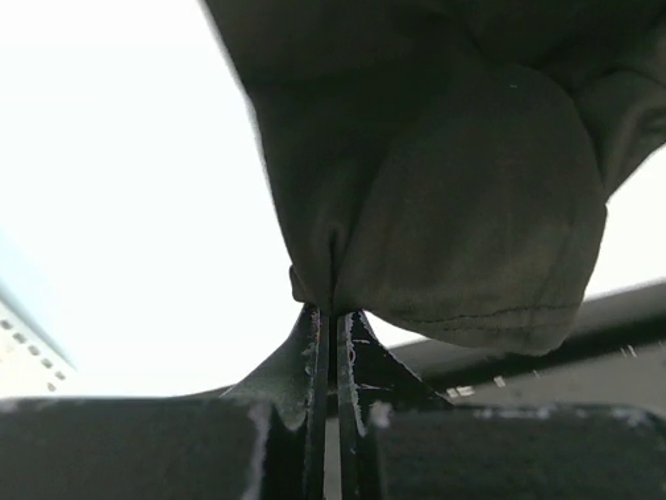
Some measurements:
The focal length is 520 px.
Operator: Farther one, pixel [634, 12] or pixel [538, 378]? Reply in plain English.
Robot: Of pixel [634, 12] and pixel [538, 378], the one with the larger depth is pixel [538, 378].
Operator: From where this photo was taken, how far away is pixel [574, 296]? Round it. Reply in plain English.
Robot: From the viewpoint of this photo, pixel [574, 296] is 0.15 m away.
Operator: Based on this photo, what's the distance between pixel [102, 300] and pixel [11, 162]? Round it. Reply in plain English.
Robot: Pixel [102, 300] and pixel [11, 162] are 0.09 m apart.
